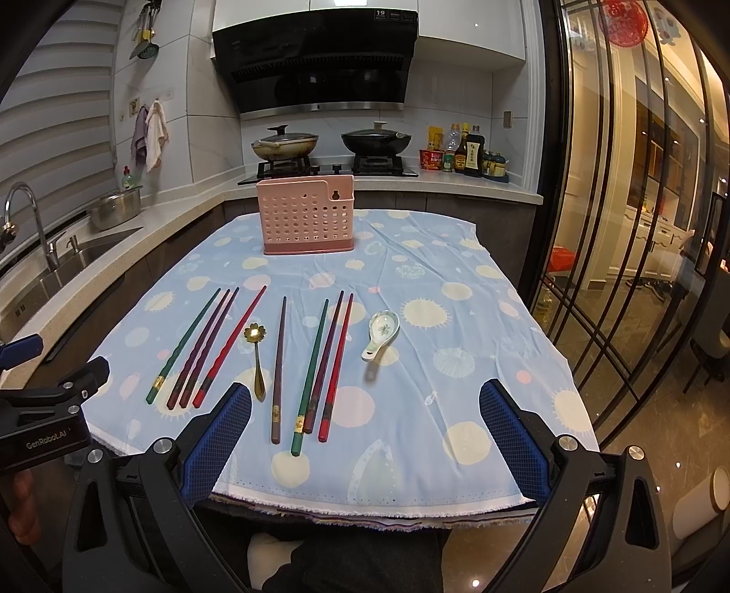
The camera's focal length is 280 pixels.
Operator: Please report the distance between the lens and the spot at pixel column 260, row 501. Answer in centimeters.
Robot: Approximately 17.6 centimeters
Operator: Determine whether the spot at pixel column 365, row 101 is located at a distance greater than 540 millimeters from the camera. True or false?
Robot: True
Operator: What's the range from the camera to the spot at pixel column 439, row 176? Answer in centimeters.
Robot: Approximately 112.3 centimeters
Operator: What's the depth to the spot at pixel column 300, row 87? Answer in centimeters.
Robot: Approximately 108.7 centimeters
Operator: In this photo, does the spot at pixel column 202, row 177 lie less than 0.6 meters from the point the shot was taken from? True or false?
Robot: False
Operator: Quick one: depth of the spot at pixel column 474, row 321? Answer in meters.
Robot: Approximately 0.370 meters
